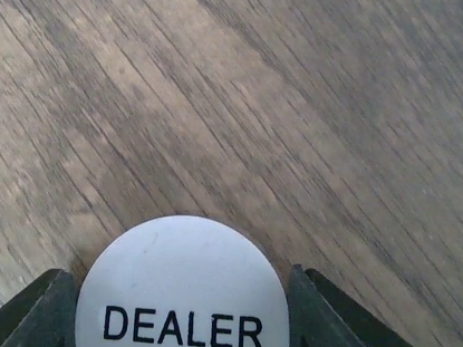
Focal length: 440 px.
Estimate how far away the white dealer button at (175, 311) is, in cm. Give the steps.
Physical size ≈ 4.4 cm
Edges: (77, 311), (287, 311)
Size in pixels = 287 − 77 = 210 px
Depth = focal length × physical size ÷ size in pixels = 440 × 4.4 ÷ 210 = 9.2 cm
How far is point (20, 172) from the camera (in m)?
0.10
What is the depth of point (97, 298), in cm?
9.2
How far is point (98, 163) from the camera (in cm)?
10.5
